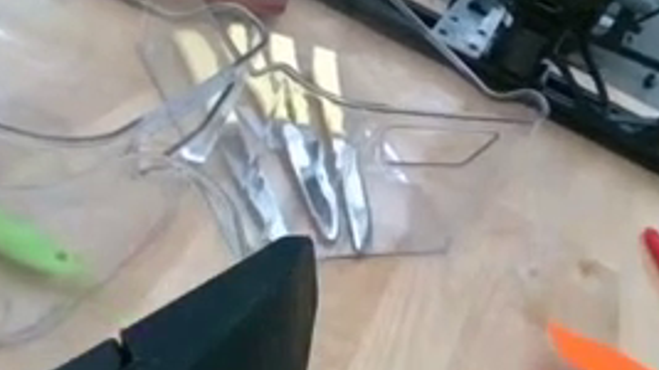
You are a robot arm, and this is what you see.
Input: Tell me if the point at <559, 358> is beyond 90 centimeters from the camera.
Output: no
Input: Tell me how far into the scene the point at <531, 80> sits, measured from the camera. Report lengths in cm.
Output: 70.3 centimeters, roughly.
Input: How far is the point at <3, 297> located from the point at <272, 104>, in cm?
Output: I get 22.5 centimeters.
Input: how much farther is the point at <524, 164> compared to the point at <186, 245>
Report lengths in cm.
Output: 20.6 centimeters more distance.
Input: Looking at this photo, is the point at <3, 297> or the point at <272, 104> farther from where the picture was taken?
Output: The more distant is the point at <272, 104>.
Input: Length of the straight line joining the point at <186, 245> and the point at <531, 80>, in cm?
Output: It comes to 40.9 centimeters.
